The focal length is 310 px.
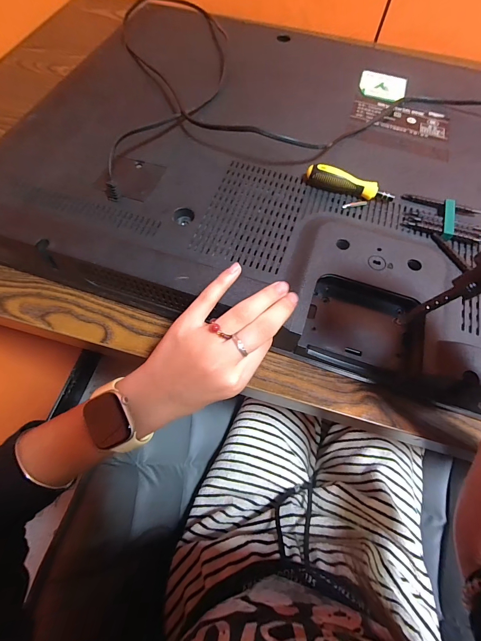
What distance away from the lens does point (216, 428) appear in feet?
1.869

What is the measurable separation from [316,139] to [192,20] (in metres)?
0.316

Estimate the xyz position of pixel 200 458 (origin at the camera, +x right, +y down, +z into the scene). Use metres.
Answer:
(-0.071, 0.244, 0.538)

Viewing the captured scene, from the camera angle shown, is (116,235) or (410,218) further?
(410,218)

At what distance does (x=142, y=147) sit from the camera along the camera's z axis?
1.191ft

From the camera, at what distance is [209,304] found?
224 millimetres

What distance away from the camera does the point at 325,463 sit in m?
0.526

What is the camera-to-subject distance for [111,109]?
0.389 meters

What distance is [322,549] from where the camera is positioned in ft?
1.274

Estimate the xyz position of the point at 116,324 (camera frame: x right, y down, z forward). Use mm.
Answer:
(-126, 4, 309)

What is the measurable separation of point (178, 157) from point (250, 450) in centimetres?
43.3

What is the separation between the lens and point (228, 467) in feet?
1.609

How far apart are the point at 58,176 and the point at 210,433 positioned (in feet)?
1.493

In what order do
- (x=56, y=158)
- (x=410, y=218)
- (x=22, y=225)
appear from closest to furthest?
1. (x=22, y=225)
2. (x=410, y=218)
3. (x=56, y=158)

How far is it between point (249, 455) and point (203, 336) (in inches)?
13.70

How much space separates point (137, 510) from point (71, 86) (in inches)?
23.24

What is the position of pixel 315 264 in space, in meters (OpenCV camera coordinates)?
(0.070, -0.052, 0.284)

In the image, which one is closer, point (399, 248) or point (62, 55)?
point (399, 248)

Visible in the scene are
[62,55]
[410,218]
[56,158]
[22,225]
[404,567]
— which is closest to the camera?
[22,225]

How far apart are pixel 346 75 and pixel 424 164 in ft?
0.652

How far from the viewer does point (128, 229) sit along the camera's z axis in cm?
29.7

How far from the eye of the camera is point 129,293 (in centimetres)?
29.4

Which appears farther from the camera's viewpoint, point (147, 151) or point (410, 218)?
point (147, 151)
